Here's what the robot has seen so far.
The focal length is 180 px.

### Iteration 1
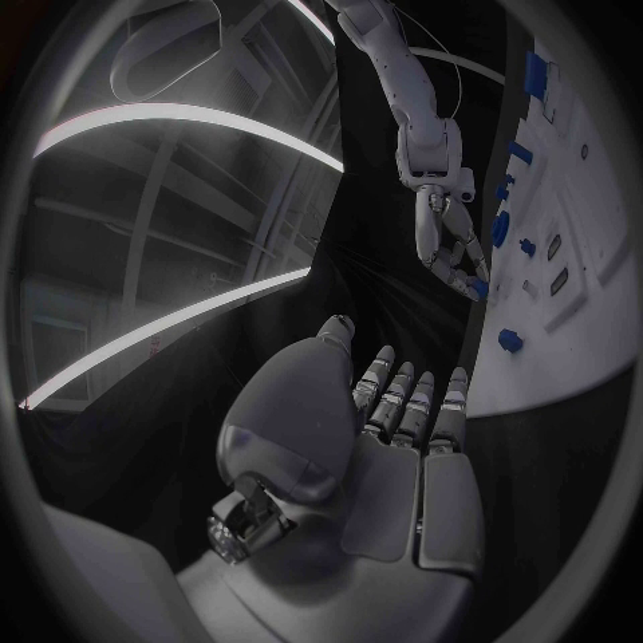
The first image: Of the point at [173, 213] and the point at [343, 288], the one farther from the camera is the point at [173, 213].

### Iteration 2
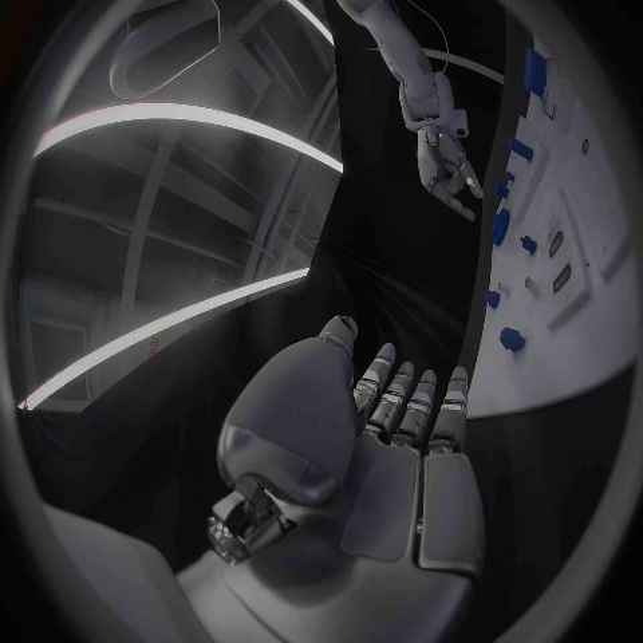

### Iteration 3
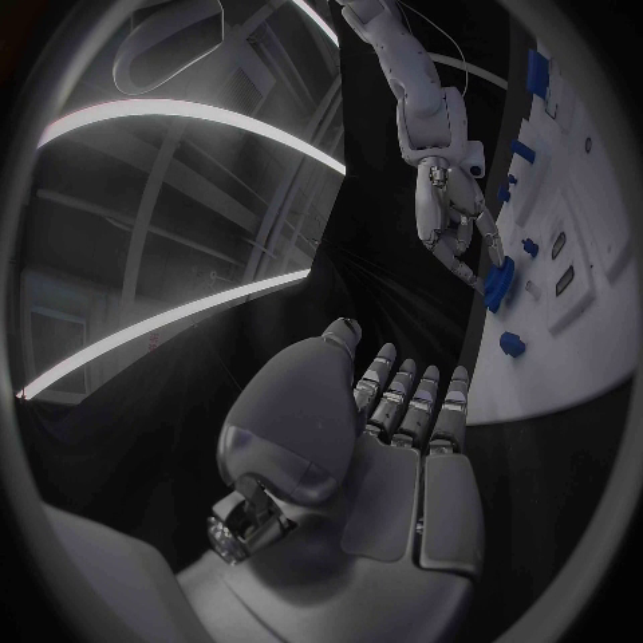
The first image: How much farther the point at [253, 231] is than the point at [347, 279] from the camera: 3.8 ft.

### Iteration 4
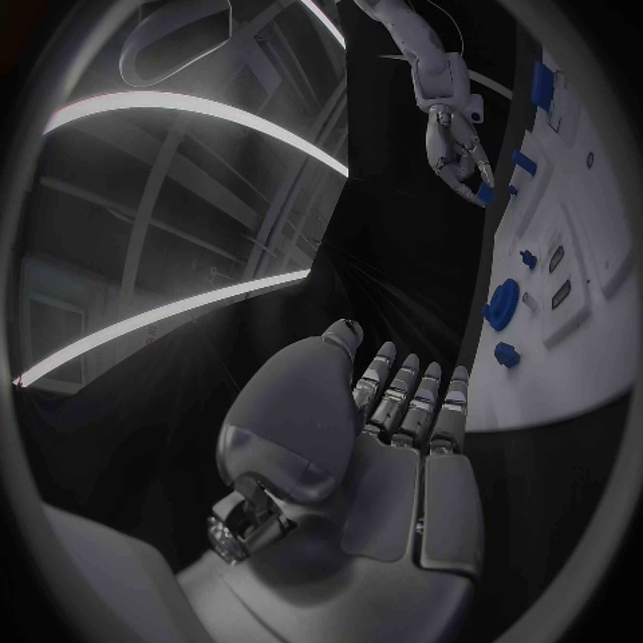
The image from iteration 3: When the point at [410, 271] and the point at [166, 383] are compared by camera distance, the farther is the point at [410, 271].
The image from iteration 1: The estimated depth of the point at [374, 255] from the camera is 4.3 ft.
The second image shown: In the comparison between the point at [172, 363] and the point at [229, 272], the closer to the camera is the point at [172, 363].
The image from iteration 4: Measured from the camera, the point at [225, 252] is 7.4 ft away.
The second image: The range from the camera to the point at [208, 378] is 2.1 ft.
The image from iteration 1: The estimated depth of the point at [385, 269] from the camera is 4.1 ft.
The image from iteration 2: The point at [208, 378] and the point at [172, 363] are 0.6 ft apart.
